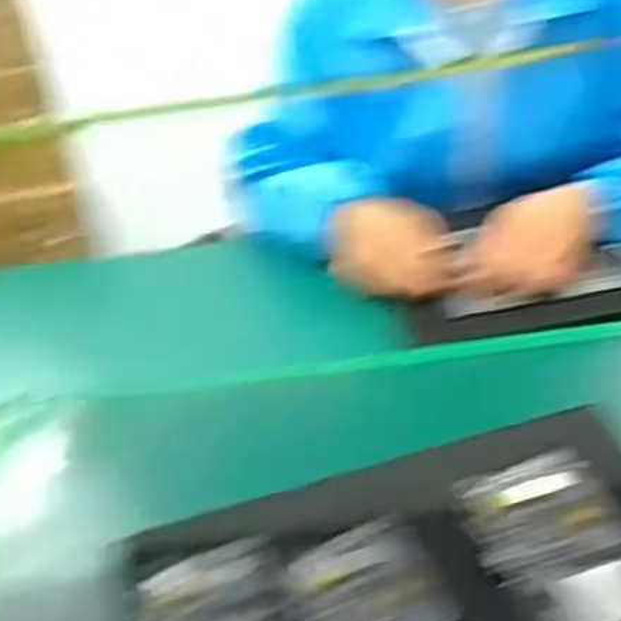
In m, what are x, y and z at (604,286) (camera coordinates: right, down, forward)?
(0.257, -0.021, 0.845)

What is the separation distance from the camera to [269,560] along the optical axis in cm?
60.9

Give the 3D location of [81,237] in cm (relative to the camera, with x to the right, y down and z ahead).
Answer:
(-36.0, -11.7, 162.6)

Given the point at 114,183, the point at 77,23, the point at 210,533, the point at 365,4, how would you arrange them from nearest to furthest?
the point at 210,533 → the point at 365,4 → the point at 77,23 → the point at 114,183

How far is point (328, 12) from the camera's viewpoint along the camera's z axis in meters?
0.961

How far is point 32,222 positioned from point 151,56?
0.322 m

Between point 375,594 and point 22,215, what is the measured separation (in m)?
1.149

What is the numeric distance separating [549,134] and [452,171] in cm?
10.7

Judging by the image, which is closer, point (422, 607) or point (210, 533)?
point (422, 607)

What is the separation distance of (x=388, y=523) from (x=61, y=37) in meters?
1.063

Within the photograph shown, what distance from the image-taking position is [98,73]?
4.859ft

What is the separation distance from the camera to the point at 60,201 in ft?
5.200

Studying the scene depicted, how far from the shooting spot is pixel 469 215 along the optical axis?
1.032 metres

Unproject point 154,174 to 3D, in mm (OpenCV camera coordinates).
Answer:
(-247, -218, 1620)

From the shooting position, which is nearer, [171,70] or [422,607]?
[422,607]

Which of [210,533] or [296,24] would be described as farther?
[296,24]

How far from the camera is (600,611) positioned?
0.538m

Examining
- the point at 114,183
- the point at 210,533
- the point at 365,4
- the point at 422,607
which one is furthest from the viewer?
the point at 114,183

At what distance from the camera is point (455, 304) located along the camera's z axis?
0.857 m

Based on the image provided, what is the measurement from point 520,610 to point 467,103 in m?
0.546

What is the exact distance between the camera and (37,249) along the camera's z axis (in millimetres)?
1600

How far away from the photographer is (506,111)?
965mm

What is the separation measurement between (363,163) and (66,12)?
63.9 centimetres
